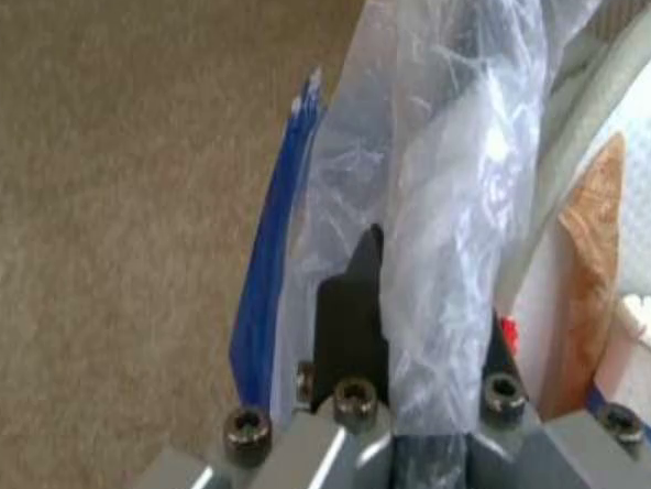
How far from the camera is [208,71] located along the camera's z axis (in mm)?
561

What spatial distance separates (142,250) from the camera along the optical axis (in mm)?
474

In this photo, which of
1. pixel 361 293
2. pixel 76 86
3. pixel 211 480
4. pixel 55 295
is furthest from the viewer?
pixel 76 86

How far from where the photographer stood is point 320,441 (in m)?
0.09

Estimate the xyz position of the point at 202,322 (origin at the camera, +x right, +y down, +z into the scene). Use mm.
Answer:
(-103, 49, 457)

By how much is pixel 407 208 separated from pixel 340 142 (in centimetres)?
5.5

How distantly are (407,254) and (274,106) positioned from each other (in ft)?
1.54

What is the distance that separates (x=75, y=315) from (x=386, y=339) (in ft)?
1.30

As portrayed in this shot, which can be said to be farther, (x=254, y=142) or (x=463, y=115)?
(x=254, y=142)

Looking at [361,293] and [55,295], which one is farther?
[55,295]

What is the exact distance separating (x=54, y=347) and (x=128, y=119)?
0.590 ft

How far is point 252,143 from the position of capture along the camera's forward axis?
534 mm

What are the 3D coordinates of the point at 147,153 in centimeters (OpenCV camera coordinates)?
(-16.7, -6.4, 51.3)

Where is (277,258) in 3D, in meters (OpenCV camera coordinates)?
(-0.015, 0.003, 0.170)

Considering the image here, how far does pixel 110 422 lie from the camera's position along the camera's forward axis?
1.358ft

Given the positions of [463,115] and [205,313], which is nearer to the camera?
[463,115]

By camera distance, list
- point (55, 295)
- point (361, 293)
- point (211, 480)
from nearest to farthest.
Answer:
point (211, 480)
point (361, 293)
point (55, 295)

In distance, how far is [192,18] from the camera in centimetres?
58.6

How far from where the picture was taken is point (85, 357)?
43.1 centimetres

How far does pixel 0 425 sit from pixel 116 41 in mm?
302

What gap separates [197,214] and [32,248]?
0.14 m

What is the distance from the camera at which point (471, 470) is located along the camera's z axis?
0.10 metres

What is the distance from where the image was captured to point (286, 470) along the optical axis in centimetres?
8.2
